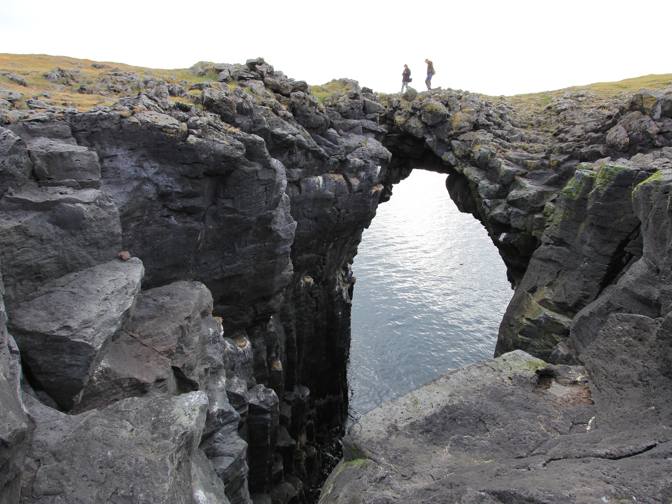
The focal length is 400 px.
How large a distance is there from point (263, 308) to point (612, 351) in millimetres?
15897

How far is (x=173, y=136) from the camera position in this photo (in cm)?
1409

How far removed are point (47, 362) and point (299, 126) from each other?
16971mm

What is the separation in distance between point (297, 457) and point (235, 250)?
16.6m

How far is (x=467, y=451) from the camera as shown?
8.91 meters

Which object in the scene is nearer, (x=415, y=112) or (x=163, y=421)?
(x=163, y=421)

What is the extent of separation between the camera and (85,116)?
497 inches

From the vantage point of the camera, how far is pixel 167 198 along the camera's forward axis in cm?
1513

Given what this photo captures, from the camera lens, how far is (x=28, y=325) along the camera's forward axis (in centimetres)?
906

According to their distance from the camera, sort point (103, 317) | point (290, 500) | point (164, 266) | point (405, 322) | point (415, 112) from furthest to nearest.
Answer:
point (405, 322), point (415, 112), point (290, 500), point (164, 266), point (103, 317)

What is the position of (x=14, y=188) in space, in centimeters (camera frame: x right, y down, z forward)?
(-814, -162, 1016)

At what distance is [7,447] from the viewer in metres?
5.98

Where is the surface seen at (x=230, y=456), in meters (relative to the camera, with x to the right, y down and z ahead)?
(-3.15, 6.10, 12.00)

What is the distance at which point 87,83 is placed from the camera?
17.4 metres

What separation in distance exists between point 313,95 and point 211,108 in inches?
387

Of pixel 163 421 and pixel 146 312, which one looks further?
pixel 146 312

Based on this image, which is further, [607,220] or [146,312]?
[607,220]

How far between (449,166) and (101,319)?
30.2 metres

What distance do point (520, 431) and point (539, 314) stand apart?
14934 millimetres

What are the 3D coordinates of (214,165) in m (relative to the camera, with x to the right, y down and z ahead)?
(-4.72, -3.34, 15.60)

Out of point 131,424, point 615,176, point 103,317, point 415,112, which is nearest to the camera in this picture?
point 131,424

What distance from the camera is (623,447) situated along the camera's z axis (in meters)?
7.61

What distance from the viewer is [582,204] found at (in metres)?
21.4
